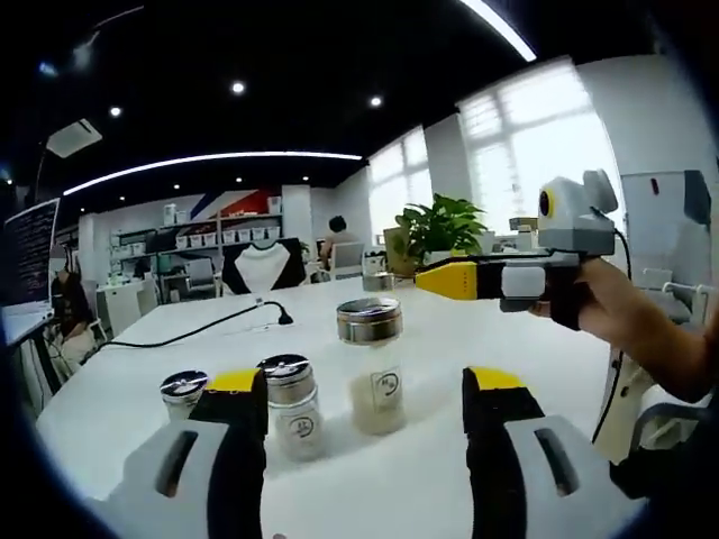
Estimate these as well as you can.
Depth reading at point [264, 211]? Roughly 191.9 in.
distance from camera to point [300, 295]? Roughly 35.4 in.
What's the z-distance of point [253, 294] from the camera? Roughly 39.5 in.
